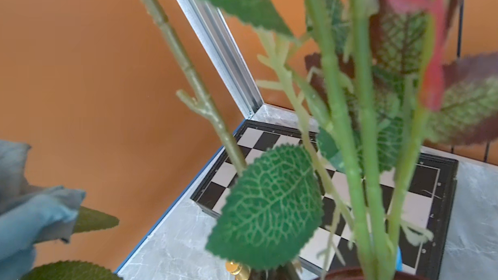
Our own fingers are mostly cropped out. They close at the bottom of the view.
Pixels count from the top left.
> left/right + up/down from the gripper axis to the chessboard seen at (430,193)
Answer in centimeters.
The alignment correction needed for the chessboard seen at (430,193) in gripper coordinates is 17cm to the right and 10cm down.
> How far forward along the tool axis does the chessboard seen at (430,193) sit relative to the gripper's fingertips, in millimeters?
Close to 161mm.
